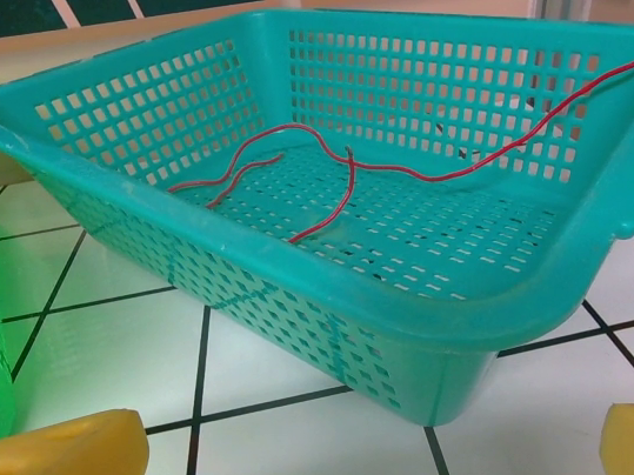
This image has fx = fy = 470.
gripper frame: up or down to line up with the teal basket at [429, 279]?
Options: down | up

down

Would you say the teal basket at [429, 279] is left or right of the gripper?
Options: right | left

right

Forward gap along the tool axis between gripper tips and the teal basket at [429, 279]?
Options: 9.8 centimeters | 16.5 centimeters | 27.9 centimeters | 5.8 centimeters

16.5 centimeters

